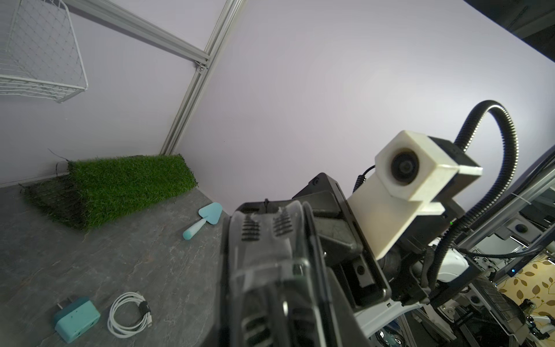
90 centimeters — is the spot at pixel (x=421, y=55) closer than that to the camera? yes
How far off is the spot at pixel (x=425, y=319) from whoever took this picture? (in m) Maybe 1.061 meters.
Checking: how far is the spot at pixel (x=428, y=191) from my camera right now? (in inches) I'd estimate 3.8 inches.
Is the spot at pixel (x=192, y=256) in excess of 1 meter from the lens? no
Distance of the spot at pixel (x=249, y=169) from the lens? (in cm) Looks like 76.1 centimeters.
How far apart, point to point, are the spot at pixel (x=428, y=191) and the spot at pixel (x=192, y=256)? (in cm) Approximately 58.0 centimeters.
